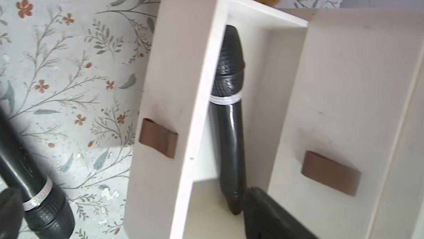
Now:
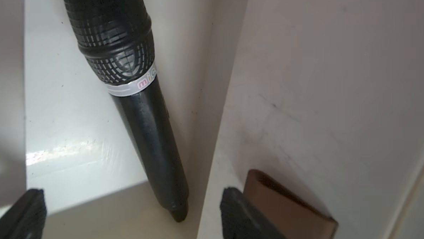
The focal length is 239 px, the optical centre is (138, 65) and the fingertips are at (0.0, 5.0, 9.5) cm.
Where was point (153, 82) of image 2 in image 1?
[240, 100]
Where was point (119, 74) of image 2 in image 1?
[225, 91]
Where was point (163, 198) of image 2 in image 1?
[229, 189]
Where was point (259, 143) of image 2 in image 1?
[311, 135]
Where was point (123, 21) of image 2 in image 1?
[231, 59]
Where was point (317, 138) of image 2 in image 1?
[348, 126]
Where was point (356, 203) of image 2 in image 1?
[370, 158]
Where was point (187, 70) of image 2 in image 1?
[248, 95]
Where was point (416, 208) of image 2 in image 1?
[399, 155]
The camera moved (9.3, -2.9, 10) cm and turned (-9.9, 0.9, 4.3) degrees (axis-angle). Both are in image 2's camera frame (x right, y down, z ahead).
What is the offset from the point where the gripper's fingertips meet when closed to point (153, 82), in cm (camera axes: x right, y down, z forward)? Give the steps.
Same point in image 1: (240, 100)
Lens distortion: small
With the camera's turn undone = (240, 100) rotated by (9.9, -0.9, -4.3) degrees = (236, 51)
Disparity in x = 236 − 153 = 83 px
Pixels from centre = 236 − 138 = 98 px
Depth = (focal length × move right − pixels from centre × move ahead) ÷ disparity = (239 × 9.3 − 98 × 10) ÷ 83 = (2222.7 − 980) ÷ 83 = 1242.7 ÷ 83 = 15.0 cm
Right of the camera = (x − centre x) × depth ÷ focal length = (153 − 138) × 15.0 ÷ 239 = 0.9 cm
Down from the camera = (y − centre y) × depth ÷ focal length = (82 − 65) × 15.0 ÷ 239 = 1.1 cm
From the fingertips = (right, down, depth) − fingertips = (0.9, 1.1, 15.0) − (0.0, 5.0, 9.5) = (0.9, -3.9, 5.5) cm
If I closed now, would that point be between the fingertips? no
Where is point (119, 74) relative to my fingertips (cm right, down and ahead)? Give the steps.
Same point in image 1: (225, 91)
Lens distortion: small
With the camera's turn undone = (225, 91) rotated by (9.9, -0.9, -4.3) degrees = (221, 43)
Disparity in x = 221 − 119 = 102 px
Pixels from centre = 221 − 138 = 83 px
Depth = (focal length × move right − pixels from centre × move ahead) ÷ disparity = (239 × 9.3 − 83 × 10) ÷ 102 = (2222.7 − 830) ÷ 102 = 1392.7 ÷ 102 = 13.7 cm
Right of the camera = (x − centre x) × depth ÷ focal length = (119 − 138) × 13.7 ÷ 239 = -1.1 cm
Down from the camera = (y − centre y) × depth ÷ focal length = (74 − 65) × 13.7 ÷ 239 = 0.5 cm
From the fingertips = (right, down, depth) − fingertips = (-1.1, 0.5, 13.7) − (0.0, 5.0, 9.5) = (-1.1, -4.5, 4.2) cm
If I closed now, would that point be between the fingertips? no
